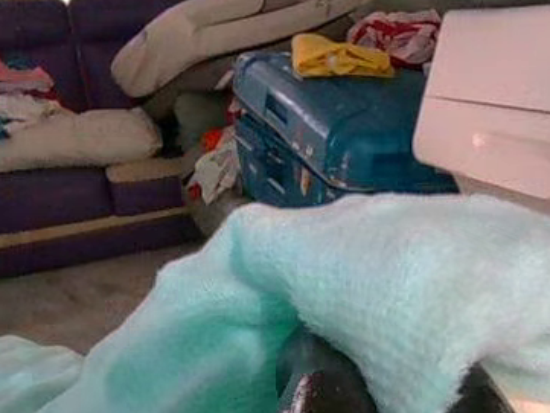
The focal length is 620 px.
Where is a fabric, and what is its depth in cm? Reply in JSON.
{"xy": [316, 55], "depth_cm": 110.0}
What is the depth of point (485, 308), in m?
0.072
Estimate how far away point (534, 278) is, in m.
0.081
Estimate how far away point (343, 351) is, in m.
0.078
